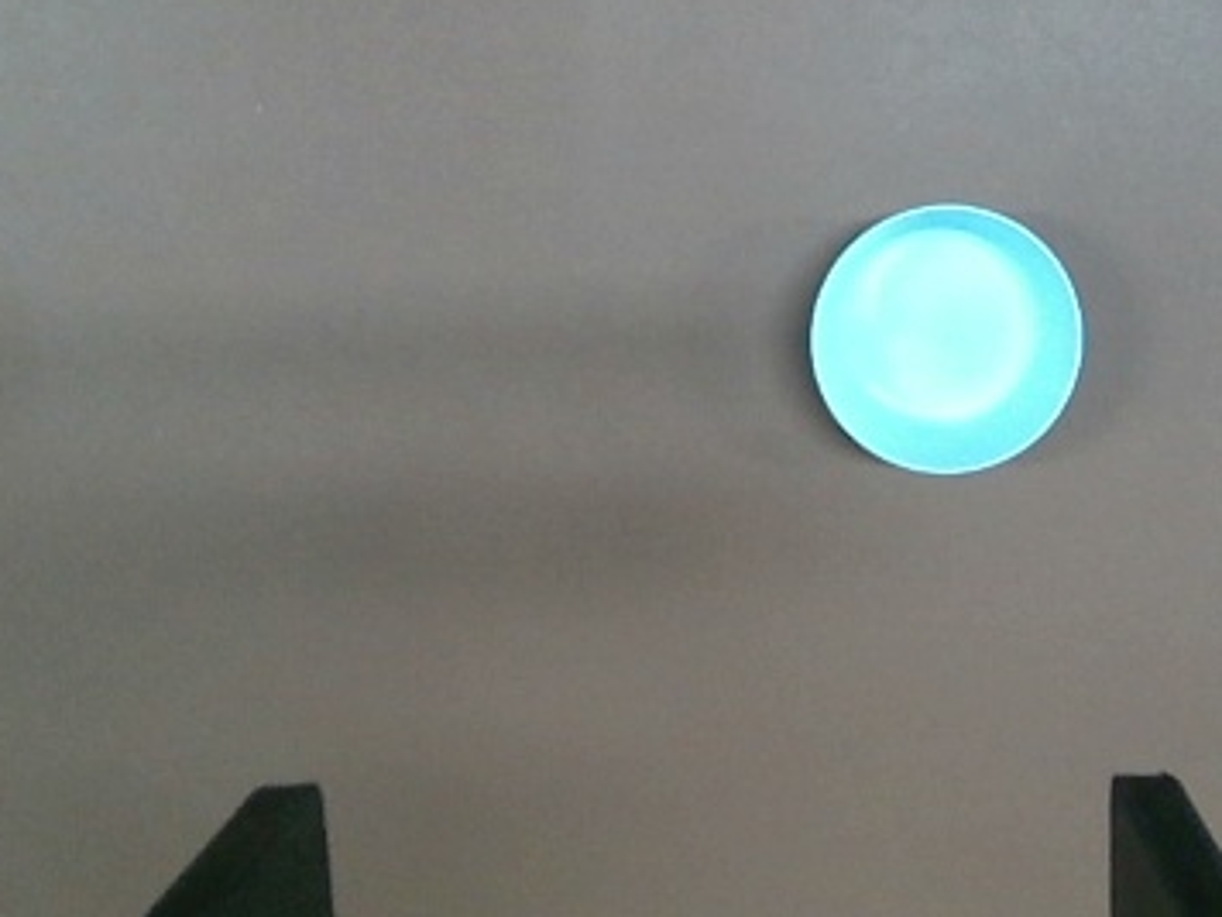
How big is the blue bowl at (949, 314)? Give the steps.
Actual size ≈ 12.3 cm
Edge pixels: (811, 340), (1082, 340)
Size in pixels = 1082 - 811 = 271 px
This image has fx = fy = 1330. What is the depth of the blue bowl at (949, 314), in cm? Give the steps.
Distance = focal length * actual size / size in pixels = 1330 * 12.3 / 271 = 60.4 cm
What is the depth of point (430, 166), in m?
0.627
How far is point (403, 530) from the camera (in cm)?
64.9
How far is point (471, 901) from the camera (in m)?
0.675
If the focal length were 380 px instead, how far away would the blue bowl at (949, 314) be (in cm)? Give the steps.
Distance = focal length * actual size / size in pixels = 380 * 12.3 / 271 = 17.2 cm
